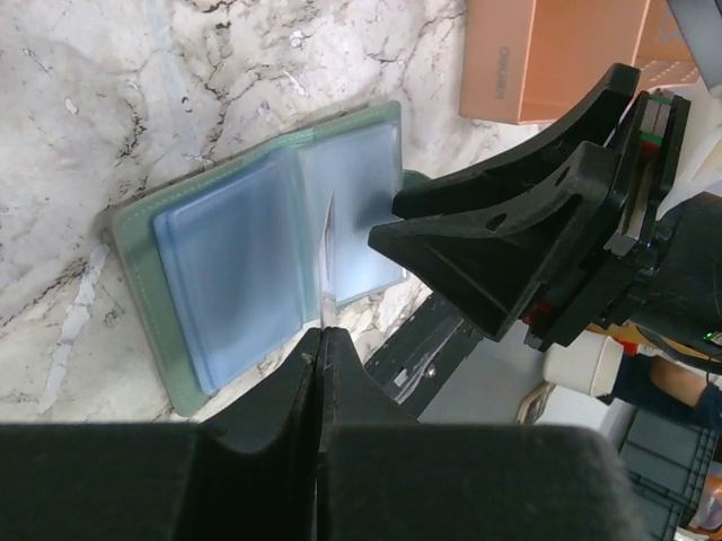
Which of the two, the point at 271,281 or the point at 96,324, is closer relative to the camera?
the point at 96,324

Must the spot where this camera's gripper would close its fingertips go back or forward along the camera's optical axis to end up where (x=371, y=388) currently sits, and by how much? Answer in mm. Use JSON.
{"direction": "back", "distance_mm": 54}

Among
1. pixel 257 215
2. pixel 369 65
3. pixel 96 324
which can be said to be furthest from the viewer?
pixel 369 65

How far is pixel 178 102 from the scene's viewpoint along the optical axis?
0.567 feet

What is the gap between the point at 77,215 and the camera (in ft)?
0.512

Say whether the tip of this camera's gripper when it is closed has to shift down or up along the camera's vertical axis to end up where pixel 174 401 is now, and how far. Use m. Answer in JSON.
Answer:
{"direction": "down", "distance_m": 0.037}

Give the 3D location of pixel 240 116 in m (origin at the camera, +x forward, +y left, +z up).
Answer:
(0.196, 0.049, 0.062)

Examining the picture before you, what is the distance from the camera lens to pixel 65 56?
140mm

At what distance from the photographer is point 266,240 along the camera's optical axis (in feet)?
0.712

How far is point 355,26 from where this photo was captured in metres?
0.233

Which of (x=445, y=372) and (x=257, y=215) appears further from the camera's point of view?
(x=445, y=372)

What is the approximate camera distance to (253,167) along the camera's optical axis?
200mm

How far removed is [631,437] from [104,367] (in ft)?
9.325

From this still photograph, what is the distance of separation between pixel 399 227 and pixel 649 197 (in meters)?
0.106

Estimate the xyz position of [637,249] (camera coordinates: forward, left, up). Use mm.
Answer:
(149, -83, 6)

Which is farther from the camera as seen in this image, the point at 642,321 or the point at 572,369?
the point at 572,369

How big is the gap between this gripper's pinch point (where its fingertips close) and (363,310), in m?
0.173

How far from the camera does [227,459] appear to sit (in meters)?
0.040

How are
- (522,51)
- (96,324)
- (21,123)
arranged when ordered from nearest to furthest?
(21,123) < (96,324) < (522,51)

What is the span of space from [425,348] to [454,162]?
0.157 metres

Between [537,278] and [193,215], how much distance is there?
132 millimetres

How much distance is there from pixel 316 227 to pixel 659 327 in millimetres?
153

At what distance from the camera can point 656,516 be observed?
2173 mm

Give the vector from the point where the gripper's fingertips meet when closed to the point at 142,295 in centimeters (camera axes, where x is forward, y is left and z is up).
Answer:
(3.2, 7.0, 1.1)

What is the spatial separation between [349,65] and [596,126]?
117 mm

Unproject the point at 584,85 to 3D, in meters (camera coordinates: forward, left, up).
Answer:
(0.335, -0.152, 0.126)

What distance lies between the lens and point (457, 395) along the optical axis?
1.732ft
